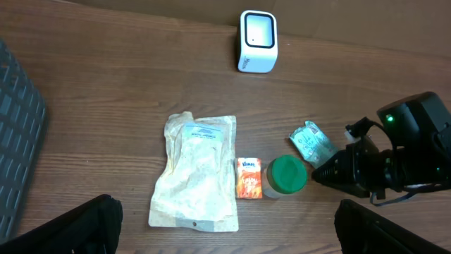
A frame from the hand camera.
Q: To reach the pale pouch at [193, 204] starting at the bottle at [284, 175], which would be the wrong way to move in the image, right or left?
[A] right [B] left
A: [A] right
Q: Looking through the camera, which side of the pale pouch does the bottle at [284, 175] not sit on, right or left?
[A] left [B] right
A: [A] left
